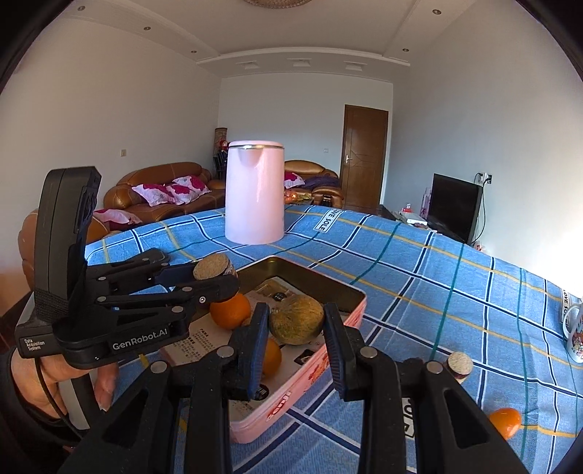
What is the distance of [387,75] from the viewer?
2.891 meters

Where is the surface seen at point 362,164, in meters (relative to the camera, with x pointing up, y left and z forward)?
(1.709, -1.339, 4.037)

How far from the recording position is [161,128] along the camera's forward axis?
2.531 metres

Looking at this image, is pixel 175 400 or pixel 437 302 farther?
pixel 437 302

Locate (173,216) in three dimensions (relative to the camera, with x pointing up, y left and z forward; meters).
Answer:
(0.345, 1.180, 1.956)

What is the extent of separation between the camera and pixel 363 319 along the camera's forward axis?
0.267m

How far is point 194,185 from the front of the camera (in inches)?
106.13

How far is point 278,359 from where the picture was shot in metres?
0.184

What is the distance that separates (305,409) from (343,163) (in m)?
4.422

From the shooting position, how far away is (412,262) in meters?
0.386

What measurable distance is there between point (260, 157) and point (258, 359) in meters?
0.396

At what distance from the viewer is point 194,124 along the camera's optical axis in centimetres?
323.5

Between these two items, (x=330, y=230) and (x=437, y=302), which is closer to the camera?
(x=437, y=302)

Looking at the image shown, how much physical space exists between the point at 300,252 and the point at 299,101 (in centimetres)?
428.2

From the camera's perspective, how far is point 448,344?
8.45 inches

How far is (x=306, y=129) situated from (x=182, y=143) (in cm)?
227.8

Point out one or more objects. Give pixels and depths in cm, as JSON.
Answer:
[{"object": "cut dark fruit", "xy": [460, 365], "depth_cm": 15.5}, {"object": "brown kiwi", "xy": [296, 323], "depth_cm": 10.2}]

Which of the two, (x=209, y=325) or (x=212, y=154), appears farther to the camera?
(x=212, y=154)
